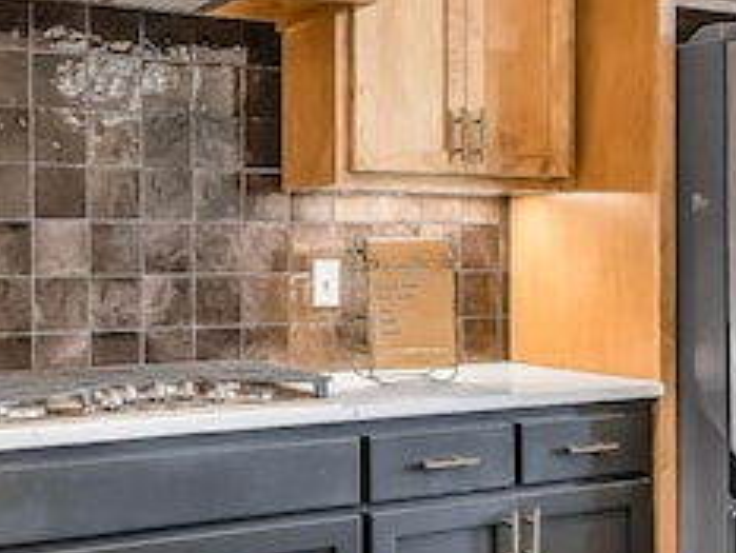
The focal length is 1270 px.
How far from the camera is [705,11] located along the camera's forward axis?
10.3ft

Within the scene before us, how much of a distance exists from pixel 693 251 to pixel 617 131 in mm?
358

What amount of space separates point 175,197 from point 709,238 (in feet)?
4.17

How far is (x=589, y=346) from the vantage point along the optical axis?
128 inches

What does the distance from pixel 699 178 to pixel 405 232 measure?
803mm

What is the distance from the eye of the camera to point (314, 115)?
305 cm

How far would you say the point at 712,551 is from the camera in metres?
2.97

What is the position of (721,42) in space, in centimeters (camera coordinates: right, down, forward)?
(81, -54, 292)

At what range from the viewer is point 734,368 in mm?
2907

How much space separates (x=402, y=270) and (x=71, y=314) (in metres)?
0.79

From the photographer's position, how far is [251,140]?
3.17 metres

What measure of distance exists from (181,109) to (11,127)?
1.39ft

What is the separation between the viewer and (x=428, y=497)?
2726 millimetres

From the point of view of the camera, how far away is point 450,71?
306 cm

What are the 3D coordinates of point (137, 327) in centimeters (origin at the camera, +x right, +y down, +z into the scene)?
(-55, 12, 303)

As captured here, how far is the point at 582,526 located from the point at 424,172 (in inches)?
35.7

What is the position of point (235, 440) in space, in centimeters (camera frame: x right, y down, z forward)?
(-26, 32, 251)

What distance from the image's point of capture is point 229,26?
10.4 ft
